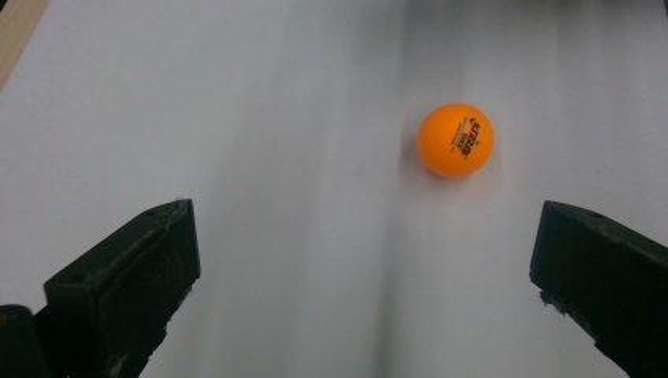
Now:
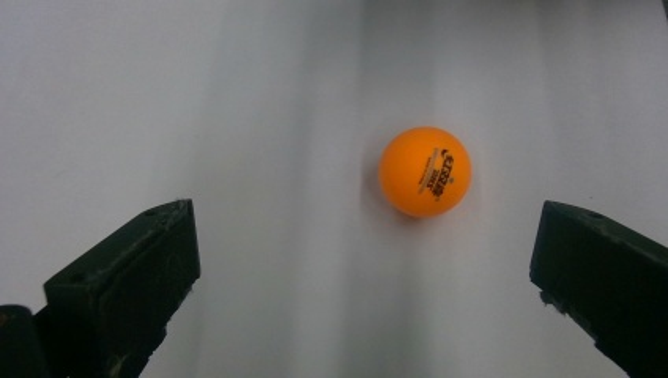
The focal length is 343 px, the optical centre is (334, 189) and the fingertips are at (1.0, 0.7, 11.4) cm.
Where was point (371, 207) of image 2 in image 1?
[406, 173]
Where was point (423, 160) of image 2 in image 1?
[454, 125]
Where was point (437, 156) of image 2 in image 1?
[466, 123]
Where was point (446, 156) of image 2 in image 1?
[474, 123]
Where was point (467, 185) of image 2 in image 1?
[490, 149]
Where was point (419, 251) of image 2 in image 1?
[444, 214]
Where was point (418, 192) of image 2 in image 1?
[449, 151]
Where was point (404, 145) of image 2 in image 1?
[438, 116]
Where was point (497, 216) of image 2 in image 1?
[515, 185]
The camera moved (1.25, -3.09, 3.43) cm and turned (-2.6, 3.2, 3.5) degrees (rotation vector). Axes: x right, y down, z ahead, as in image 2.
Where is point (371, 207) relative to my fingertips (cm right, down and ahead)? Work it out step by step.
Same point in image 1: (406, 173)
Lens distortion: small
Without the rotation = (406, 173) rotated by (2.6, -3.2, -3.5) degrees = (385, 154)
Parallax in y = 154 - 207 = -53 px
Pixels from centre = 154 - 189 = -35 px
Depth = (focal length · move down - pixels from centre · move ahead) / parallax = (343 · (-3.09) - (-35) · 3.43) / (-53) = (-1059.87 - (-120.05)) / (-53) = -939.82 / (-53) = 17.7 cm
Right of the camera = (x - centre x) · depth / focal length = (371 - 334) · 17.7 / 343 = 1.9 cm
Down from the camera = (y - centre y) · depth / focal length = (207 - 189) · 17.7 / 343 = 0.9 cm
Offset = (right, down, depth) - fingertips = (1.9, 0.9, 17.7) - (1.0, 0.7, 11.4) = (0.9, 0.2, 6.3) cm
If I closed now, would that point be between the fingertips? no
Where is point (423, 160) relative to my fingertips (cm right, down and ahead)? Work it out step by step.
Same point in image 1: (454, 125)
Lens distortion: small
Without the rotation = (454, 125) rotated by (2.6, -3.2, -3.5) degrees = (429, 103)
Parallax in y = 103 - 160 = -57 px
Pixels from centre = 103 - 189 = -86 px
Depth = (focal length · move down - pixels from centre · move ahead) / parallax = (343 · (-3.09) - (-86) · 3.43) / (-57) = (-1059.87 - (-294.98)) / (-57) = -764.89 / (-57) = 13.4 cm
Right of the camera = (x - centre x) · depth / focal length = (423 - 334) · 13.4 / 343 = 3.5 cm
Down from the camera = (y - centre y) · depth / focal length = (160 - 189) · 13.4 / 343 = -1.1 cm
Offset = (right, down, depth) - fingertips = (3.5, -1.1, 13.4) - (1.0, 0.7, 11.4) = (2.5, -1.8, 2.0) cm
If I closed now, would that point be between the fingertips? no
